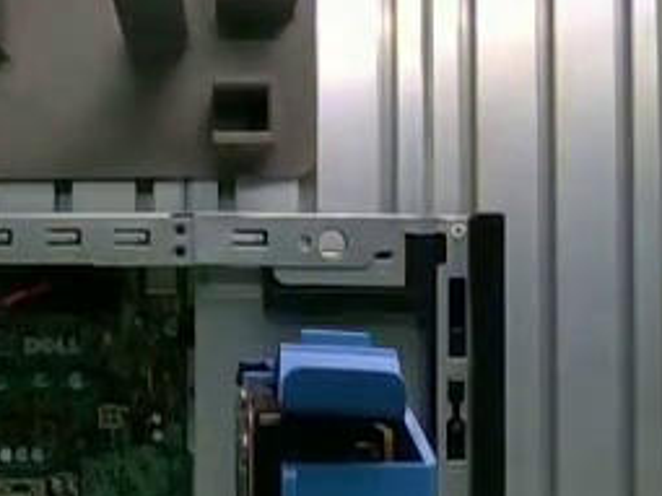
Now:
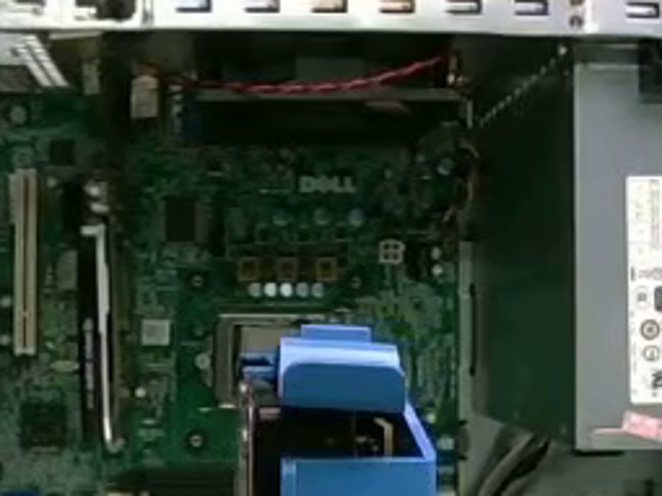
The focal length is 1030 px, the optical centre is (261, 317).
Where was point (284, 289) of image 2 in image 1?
[3, 454]
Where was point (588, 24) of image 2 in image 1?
[191, 254]
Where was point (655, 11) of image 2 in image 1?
[263, 238]
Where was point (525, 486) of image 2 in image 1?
out of view
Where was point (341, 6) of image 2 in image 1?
out of view
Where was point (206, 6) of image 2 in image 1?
out of view
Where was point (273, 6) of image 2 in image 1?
out of view
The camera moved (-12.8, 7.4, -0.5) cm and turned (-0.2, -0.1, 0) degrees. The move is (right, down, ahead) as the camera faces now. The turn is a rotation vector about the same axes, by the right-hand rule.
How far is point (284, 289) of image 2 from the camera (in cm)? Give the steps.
Match in image 1: (3, 454)
Lens distortion: small
Corrected for the turn = (3, 454) rotated by (0.2, 0.1, 0) degrees = (5, 450)
Parallax in x = 5 - 284 = -279 px
Pixels from centre = 5 - 261 = -256 px
Depth = (focal length * move right - pixels from centre * move ahead) / parallax = (1030 * (-12.8) - (-256) * (-0.5)) / (-279) = (-13184 - 128) / (-279) = -13312 / (-279) = 47.7 cm
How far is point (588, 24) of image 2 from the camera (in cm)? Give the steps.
Match in image 1: (191, 254)
Lens distortion: small
Corrected for the turn = (191, 254) rotated by (0.2, 0.1, 0) degrees = (193, 250)
Parallax in x = 193 - 588 = -395 px
Pixels from centre = 193 - 261 = -68 px
Depth = (focal length * move right - pixels from centre * move ahead) / parallax = (1030 * (-12.8) - (-68) * (-0.5)) / (-395) = (-13184 - 34) / (-395) = -13218 / (-395) = 33.5 cm
